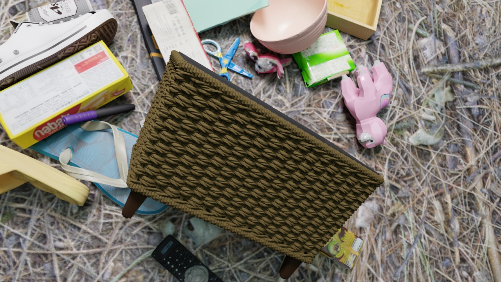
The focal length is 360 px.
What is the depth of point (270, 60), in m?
0.68
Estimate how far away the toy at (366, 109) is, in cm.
71.1
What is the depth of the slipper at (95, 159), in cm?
60.0
